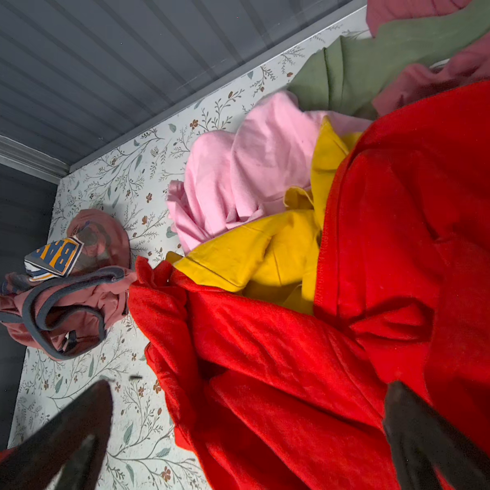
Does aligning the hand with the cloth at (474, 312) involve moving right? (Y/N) Y.
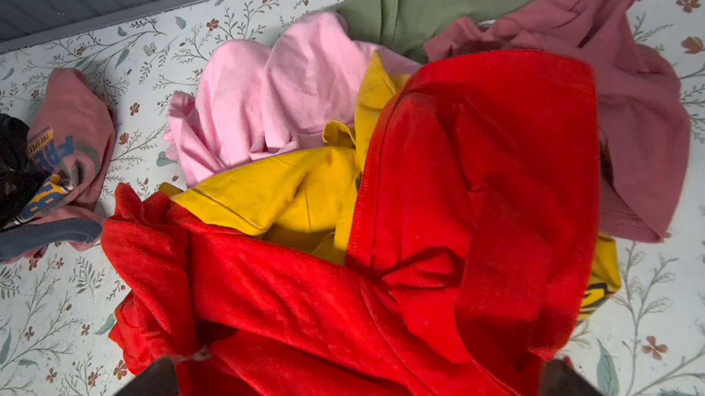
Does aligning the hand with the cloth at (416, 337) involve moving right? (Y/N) Y.
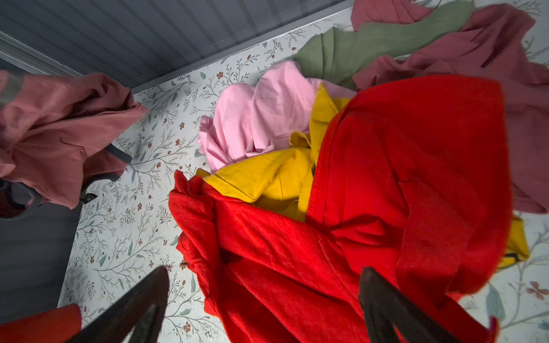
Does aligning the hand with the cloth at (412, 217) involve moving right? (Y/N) Y.
